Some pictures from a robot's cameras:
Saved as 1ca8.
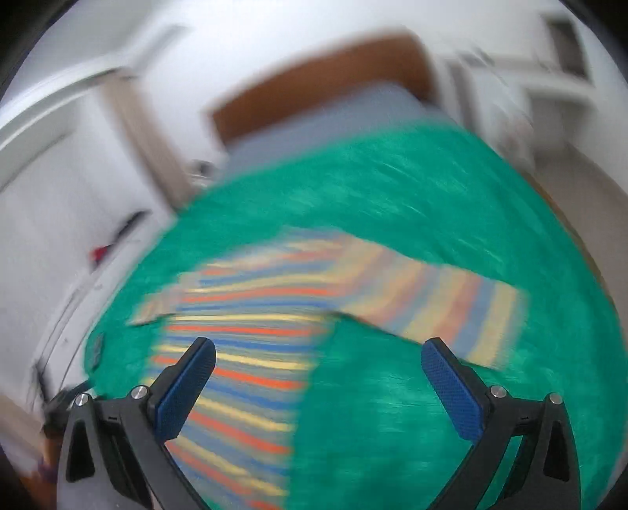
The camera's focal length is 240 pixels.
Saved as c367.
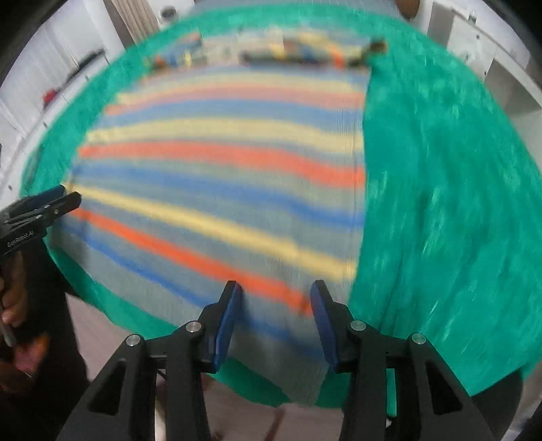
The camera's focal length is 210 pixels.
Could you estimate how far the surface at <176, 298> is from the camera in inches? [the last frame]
approx. 4.7 inches
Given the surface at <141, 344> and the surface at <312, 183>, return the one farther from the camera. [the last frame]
the surface at <312, 183>
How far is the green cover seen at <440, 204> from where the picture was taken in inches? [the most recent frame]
approx. 4.5 inches
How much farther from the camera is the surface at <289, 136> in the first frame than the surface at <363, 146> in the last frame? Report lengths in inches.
45.9 inches
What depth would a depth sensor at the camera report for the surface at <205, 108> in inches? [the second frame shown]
approx. 6.7 inches
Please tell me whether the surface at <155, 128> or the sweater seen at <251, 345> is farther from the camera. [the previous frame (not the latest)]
the surface at <155, 128>
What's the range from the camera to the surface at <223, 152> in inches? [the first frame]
approx. 72.6 inches
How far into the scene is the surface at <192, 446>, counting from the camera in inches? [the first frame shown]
approx. 8.6 inches
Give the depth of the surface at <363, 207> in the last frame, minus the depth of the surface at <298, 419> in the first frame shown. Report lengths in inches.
-3.9 inches
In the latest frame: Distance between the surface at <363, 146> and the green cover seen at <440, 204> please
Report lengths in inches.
approx. 2.8 inches
